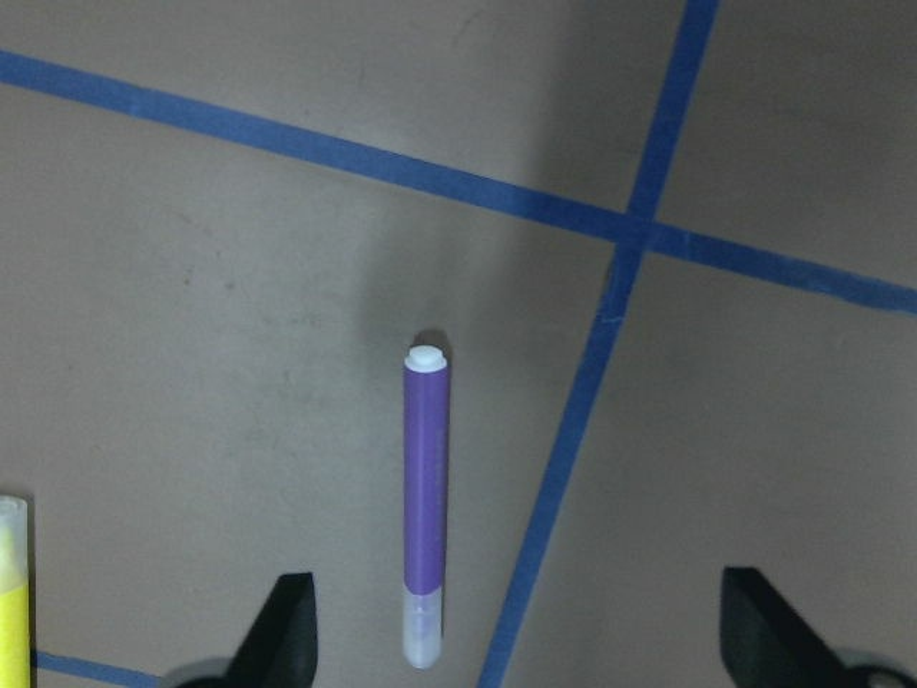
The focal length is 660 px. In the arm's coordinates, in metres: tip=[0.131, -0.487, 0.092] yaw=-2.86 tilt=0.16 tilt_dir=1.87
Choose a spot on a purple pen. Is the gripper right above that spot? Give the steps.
Purple pen: at (424, 364)
Spot straight below the gripper: (495, 430)
Offset right in the image ≈ -0.026 m
Offset up in the image ≈ 0.029 m
Image right, in the arm's axes = (cos(yaw), sin(yaw)) = (cos(-2.86), sin(-2.86)) = (-0.961, -0.278)
Image up, in the arm's axes = (-sin(yaw), cos(yaw)) = (0.278, -0.961)
Move = offset right × image right + offset up × image up = -0.026 × (-0.961, -0.278) + 0.029 × (0.278, -0.961) = (0.033, -0.021) m
Goal = tip + move = (0.131, -0.487) + (0.033, -0.021) = (0.164, -0.508) m
Length of the move = √(0.033² + (-0.021)²) = 0.039 m
Lined up (within 0.02 m)? 0.039 ≥ 0.02, so no
